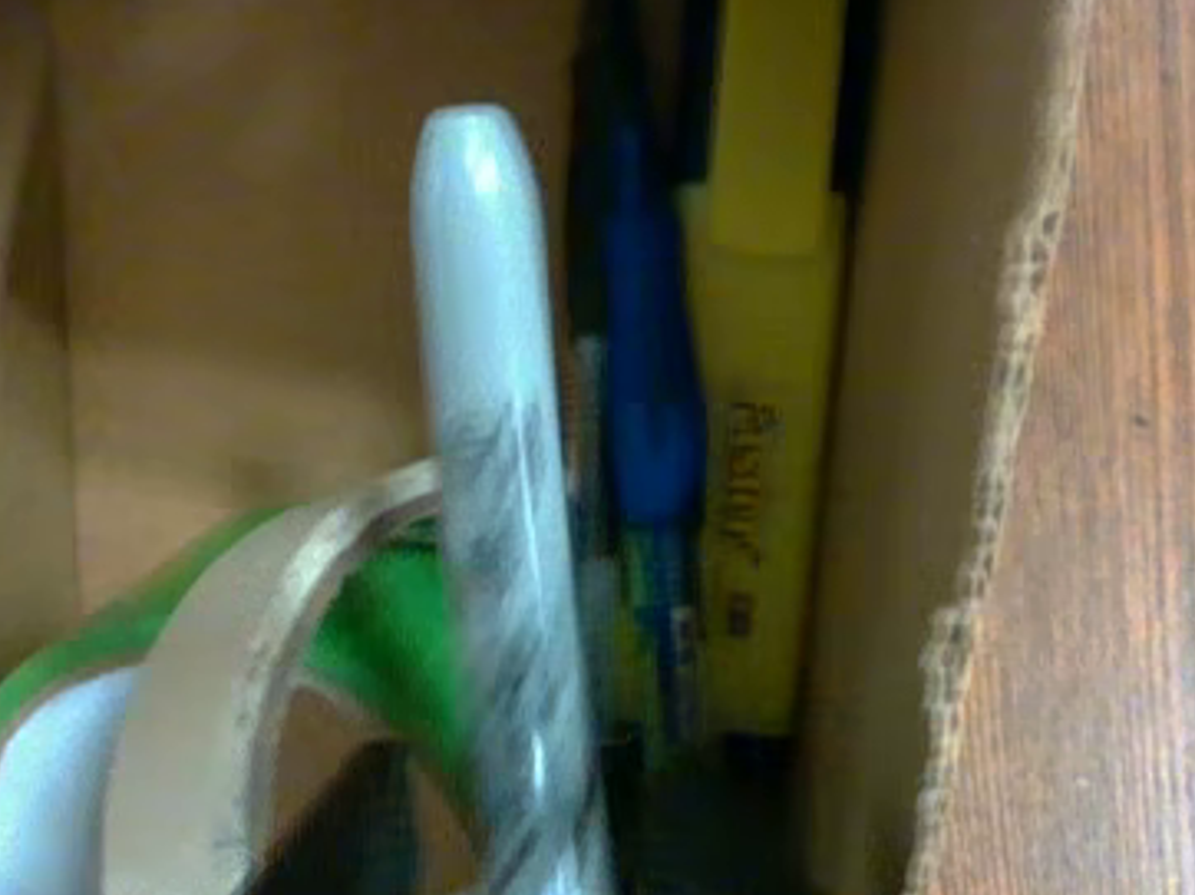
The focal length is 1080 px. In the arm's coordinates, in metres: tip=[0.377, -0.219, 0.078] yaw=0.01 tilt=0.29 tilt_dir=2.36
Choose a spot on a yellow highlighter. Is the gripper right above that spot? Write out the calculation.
Yellow highlighter: at (764, 213)
Spot straight below the gripper: (625, 576)
Offset right in the picture: about 0.015 m
Offset up in the picture: about 0.048 m
Picture right, in the arm's axes = (cos(yaw), sin(yaw)) = (cos(0.01), sin(0.01)) = (1.000, 0.010)
Picture up, in the arm's axes = (-sin(yaw), cos(yaw)) = (-0.010, 1.000)
Move = offset right * picture right + offset up * picture up = 0.015 * (1.000, 0.010) + 0.048 * (-0.010, 1.000) = (0.015, 0.048) m
Goal = tip + move = (0.377, -0.219) + (0.015, 0.048) = (0.392, -0.171) m
Length of the move = sqrt(0.015^2 + 0.048^2) = 0.050 m
Lined up (within 0.02 m)? 0.050 >= 0.02, so no
